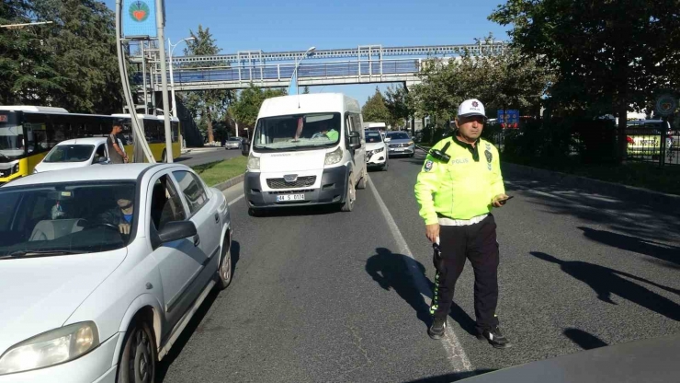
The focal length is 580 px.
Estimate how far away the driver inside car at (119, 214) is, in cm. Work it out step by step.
Edges: (123, 191), (123, 235)
True span ≈ 32.7 cm
Span in pixels = 235 - 191 = 44 px
Distance from the camera = focal length * true span / span in pixels = 580 * 32.7 / 44 = 431.0 cm
